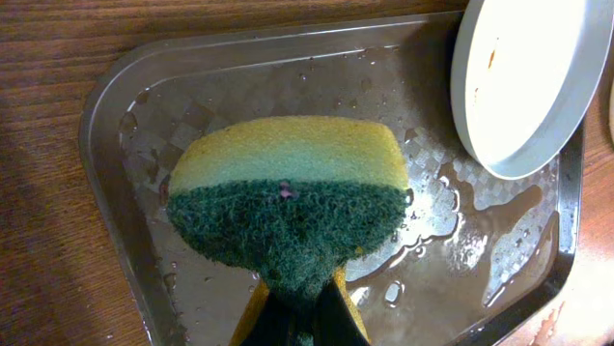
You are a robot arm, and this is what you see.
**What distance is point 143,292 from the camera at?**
Estimated at 16 centimeters.

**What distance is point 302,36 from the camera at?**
Estimated at 18 centimeters.

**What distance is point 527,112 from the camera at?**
Estimated at 28 centimeters.

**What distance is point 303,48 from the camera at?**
Estimated at 18 centimeters.

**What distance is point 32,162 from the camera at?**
Estimated at 14 centimeters.

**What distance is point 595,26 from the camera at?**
Estimated at 26 centimeters.

